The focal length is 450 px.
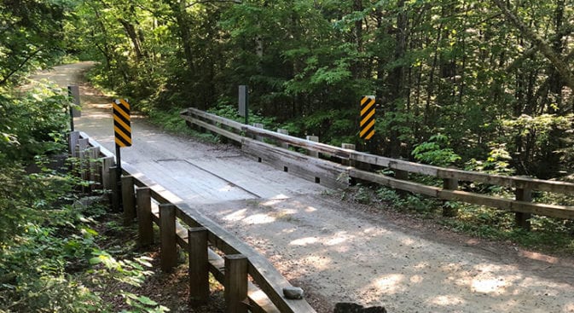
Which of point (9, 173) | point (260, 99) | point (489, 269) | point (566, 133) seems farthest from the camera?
point (260, 99)

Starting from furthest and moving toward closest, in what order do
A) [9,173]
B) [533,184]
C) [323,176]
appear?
[323,176] > [533,184] > [9,173]

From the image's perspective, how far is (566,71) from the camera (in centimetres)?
1030

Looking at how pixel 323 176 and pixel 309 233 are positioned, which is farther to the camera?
pixel 323 176

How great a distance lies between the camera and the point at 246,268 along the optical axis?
4.03 meters

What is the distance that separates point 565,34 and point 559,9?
154 centimetres

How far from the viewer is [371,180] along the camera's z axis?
936 cm

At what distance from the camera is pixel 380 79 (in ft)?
52.1

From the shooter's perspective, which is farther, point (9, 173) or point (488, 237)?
point (488, 237)

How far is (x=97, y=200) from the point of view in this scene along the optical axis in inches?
337

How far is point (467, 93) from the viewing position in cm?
1384

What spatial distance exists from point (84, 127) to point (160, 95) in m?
5.53

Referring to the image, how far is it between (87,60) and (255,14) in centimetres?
4121

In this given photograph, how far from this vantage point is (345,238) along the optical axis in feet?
23.1

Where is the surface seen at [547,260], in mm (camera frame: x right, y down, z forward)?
(3644, 1453, 6246)

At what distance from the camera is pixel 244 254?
4137 millimetres

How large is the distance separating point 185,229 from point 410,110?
10.6 metres

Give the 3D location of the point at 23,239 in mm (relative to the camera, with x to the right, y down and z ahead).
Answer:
(-2044, 642, 3471)

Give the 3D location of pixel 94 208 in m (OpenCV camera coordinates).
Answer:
(-3.55, 0.96, 8.25)

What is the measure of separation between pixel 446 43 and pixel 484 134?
308 centimetres

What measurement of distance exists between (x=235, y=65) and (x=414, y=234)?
44.0 feet

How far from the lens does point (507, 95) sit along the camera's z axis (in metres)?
13.5

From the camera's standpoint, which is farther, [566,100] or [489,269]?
[566,100]
